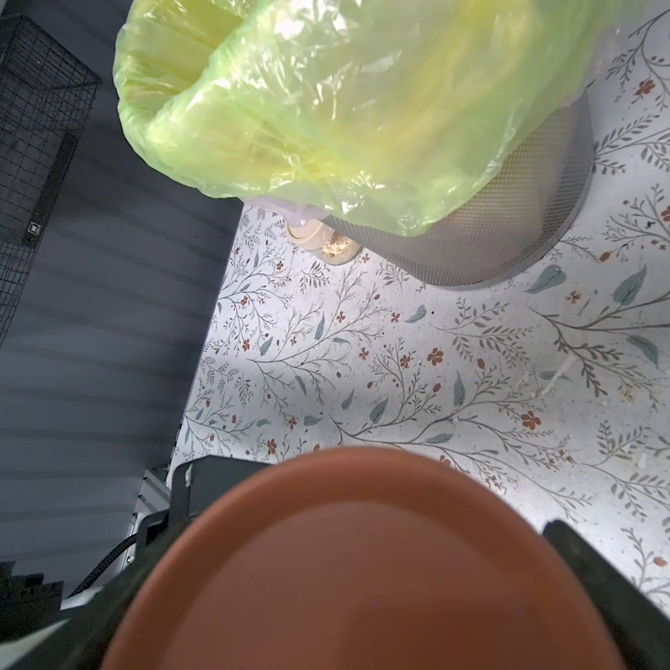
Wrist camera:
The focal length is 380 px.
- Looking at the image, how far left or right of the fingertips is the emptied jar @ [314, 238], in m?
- Left by 0.072 m.
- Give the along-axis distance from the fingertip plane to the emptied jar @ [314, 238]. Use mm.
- 367 mm.
